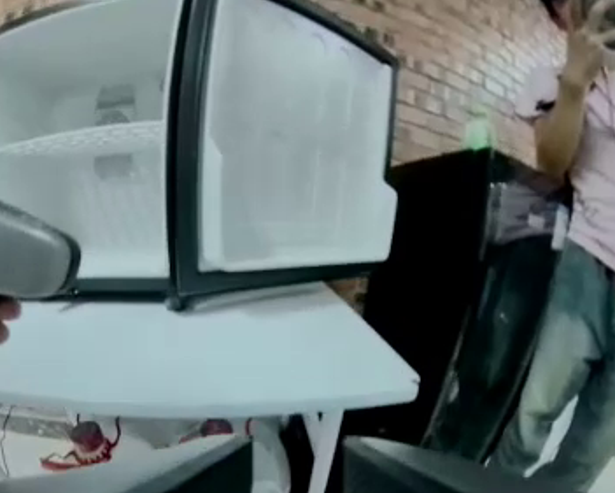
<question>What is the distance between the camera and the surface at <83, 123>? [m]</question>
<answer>0.456 m</answer>
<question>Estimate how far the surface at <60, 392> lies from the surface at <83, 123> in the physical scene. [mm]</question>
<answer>561 mm</answer>
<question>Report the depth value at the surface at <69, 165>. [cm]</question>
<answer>45.6 cm</answer>
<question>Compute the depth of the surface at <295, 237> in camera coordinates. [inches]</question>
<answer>16.3 in</answer>
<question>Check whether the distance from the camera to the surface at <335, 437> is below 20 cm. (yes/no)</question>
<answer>no</answer>
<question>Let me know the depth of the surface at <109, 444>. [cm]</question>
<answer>33.6 cm</answer>
